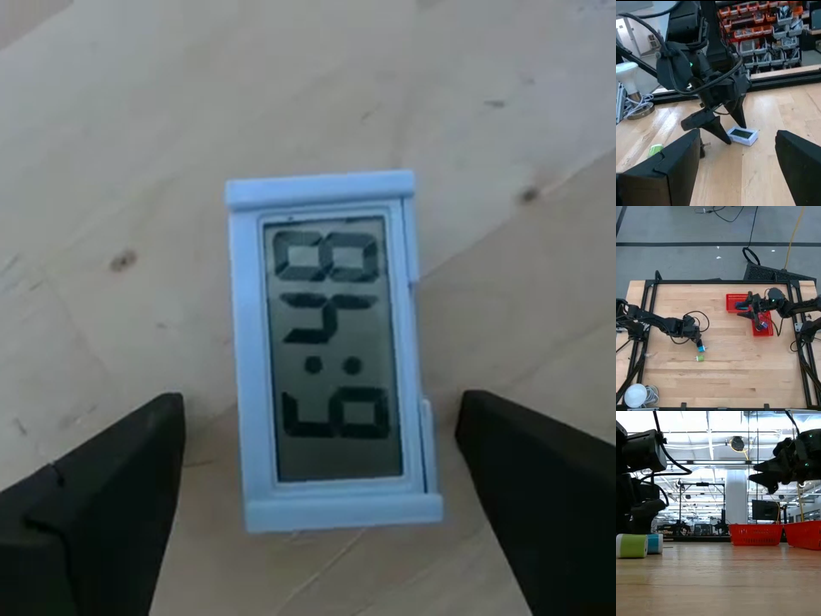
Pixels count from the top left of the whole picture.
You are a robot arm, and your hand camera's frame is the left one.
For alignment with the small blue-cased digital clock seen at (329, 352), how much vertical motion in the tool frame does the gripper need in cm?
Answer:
1.5 centimeters up
